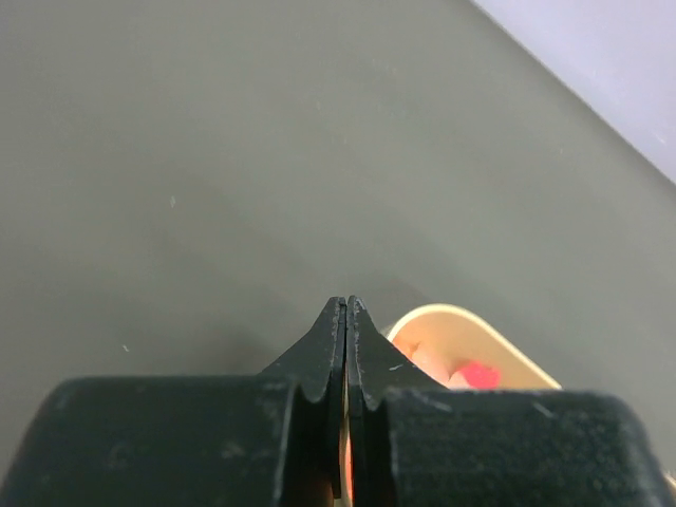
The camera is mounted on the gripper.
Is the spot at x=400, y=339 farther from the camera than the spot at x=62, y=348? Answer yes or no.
Yes
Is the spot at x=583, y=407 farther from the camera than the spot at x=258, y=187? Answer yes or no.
No
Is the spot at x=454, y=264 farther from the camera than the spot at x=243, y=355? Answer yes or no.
Yes
